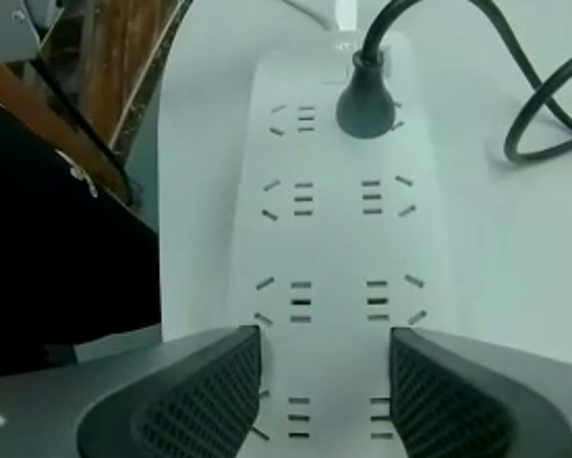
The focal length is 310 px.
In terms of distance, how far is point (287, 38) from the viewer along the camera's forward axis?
192mm

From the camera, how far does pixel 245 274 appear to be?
0.441 ft

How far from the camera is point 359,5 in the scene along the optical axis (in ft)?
0.633

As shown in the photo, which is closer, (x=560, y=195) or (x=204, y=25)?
(x=560, y=195)

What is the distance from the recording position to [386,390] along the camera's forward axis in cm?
12.4

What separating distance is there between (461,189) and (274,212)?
0.097 meters

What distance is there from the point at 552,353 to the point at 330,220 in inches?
4.98

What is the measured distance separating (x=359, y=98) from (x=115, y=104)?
974mm

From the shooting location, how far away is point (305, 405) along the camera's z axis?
0.117 m

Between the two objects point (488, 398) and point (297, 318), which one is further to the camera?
point (297, 318)

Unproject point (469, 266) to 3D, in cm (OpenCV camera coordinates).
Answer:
(8.7, 2.0, 13.5)

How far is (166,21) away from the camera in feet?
3.433

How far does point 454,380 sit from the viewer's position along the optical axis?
75 millimetres

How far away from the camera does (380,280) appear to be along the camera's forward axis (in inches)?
5.05

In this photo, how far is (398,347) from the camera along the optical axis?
0.355ft

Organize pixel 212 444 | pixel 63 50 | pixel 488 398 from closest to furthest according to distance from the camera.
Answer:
pixel 488 398 < pixel 212 444 < pixel 63 50

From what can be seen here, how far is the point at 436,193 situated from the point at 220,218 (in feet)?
0.348

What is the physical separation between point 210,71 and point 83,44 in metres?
0.863

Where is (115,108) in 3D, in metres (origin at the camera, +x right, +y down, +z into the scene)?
(-0.532, -0.350, 0.859)

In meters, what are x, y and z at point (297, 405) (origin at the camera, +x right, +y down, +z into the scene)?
(0.003, 0.072, 0.122)

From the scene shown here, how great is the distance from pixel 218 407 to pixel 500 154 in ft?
0.584

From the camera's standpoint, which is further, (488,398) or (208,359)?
(208,359)

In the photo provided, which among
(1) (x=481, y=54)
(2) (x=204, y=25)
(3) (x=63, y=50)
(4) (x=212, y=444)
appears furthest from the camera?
(3) (x=63, y=50)
